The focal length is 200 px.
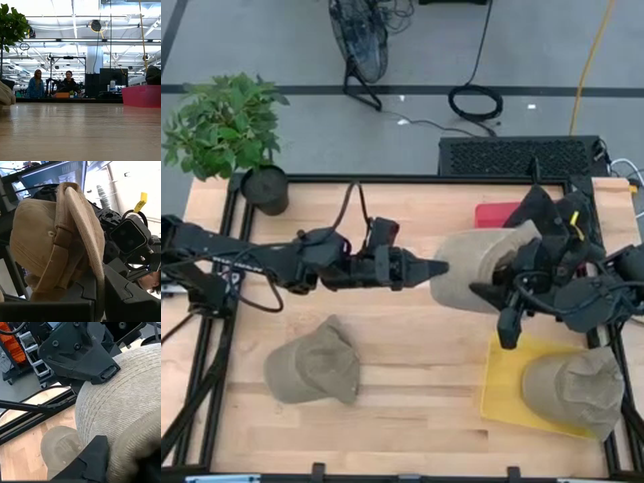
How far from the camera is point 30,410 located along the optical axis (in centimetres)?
70.3

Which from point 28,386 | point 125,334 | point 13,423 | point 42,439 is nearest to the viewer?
point 125,334

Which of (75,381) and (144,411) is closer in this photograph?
(144,411)

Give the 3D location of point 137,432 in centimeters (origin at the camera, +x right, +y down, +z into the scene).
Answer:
(2.3, 1.2, 7.8)

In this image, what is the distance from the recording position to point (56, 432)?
0.61 metres

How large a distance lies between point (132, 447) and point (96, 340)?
3.93 inches

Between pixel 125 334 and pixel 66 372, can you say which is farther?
pixel 125 334

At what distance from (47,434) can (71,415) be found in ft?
0.43

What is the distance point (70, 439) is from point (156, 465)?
19.45 inches

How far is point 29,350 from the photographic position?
2.34 m

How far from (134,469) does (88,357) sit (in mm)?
94

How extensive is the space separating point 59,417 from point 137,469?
660 millimetres

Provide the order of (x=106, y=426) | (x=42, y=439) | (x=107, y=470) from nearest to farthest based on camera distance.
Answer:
(x=107, y=470) → (x=106, y=426) → (x=42, y=439)

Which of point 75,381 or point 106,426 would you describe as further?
point 75,381

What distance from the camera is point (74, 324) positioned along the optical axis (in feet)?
0.56

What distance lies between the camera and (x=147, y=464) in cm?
7.0

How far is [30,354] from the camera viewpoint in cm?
239.8

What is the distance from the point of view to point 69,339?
174 millimetres

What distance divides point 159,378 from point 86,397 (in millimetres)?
54

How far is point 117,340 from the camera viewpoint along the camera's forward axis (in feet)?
0.73

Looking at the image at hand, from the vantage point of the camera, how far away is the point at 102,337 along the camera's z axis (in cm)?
17.5

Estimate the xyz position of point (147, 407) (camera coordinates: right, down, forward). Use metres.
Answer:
(0.032, 0.002, 0.092)

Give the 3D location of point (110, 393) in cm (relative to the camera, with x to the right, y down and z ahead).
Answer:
(1.9, -0.6, 12.0)
